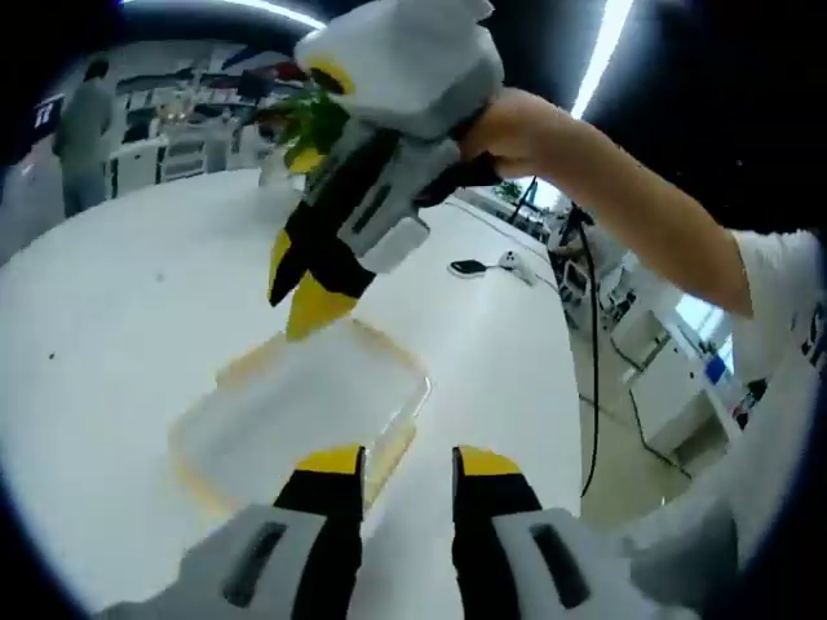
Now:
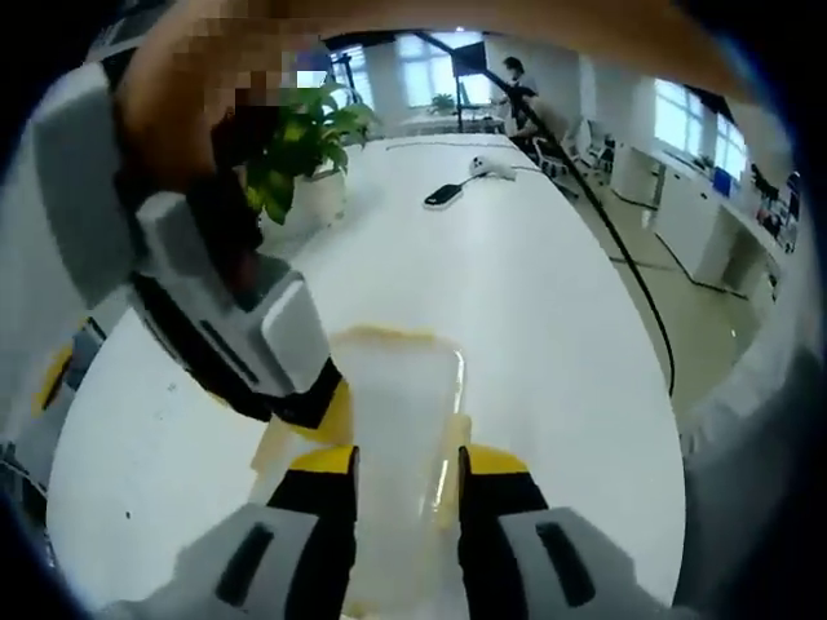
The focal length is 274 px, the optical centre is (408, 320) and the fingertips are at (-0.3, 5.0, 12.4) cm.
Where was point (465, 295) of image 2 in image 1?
[449, 347]
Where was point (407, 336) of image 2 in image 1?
[395, 347]
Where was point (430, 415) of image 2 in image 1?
[382, 413]
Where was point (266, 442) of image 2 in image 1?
[242, 364]
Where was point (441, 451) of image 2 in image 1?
[380, 448]
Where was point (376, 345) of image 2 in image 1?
[361, 340]
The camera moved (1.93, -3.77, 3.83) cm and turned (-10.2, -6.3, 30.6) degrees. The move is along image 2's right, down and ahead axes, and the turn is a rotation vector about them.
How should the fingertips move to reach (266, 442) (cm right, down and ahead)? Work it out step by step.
Match in image 1: (242, 364)
Lens distortion: noticeable, but triangulation still works here
With the camera's turn undone = (242, 364) rotated by (10.2, 6.3, -30.6) degrees = (313, 380)
Disparity in y = 380 - 442 = -62 px
Pixels from centre = 380 - 320 = 60 px
Depth = (focal length × move down - pixels from centre × move ahead) / disparity = (274 × (-3.77) - 60 × 3.83) / (-62) = (-1032.98 - 229.8) / (-62) = -1262.78 / (-62) = 20.4 cm
Right of the camera ≈ -12.8 cm
Down from the camera ≈ 11.0 cm
Offset = (right, down, depth) - fingertips = (-12.8, 11.0, 20.4) - (-0.3, 5.0, 12.4) = (-12.5, 6.0, 8.0) cm
If I closed now, would that point be between the fingertips? no
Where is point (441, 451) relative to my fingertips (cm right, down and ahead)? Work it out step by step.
Match in image 1: (380, 448)
Lens distortion: small
With the camera's turn undone = (380, 448) rotated by (10.2, 6.3, -30.6) degrees = (463, 384)
Disparity in y = 384 - 451 = -67 px
Pixels from centre = 384 - 320 = 64 px
Depth = (focal length × move down - pixels from centre × move ahead) / disparity = (274 × (-3.77) - 64 × 3.83) / (-67) = (-1032.98 - 245.12) / (-67) = -1278.1 / (-67) = 19.1 cm
Right of the camera ≈ 2.5 cm
Down from the camera ≈ 10.0 cm
Offset = (right, down, depth) - fingertips = (2.5, 10.0, 19.1) - (-0.3, 5.0, 12.4) = (2.8, 5.0, 6.7) cm
If I closed now, would that point be between the fingertips? no
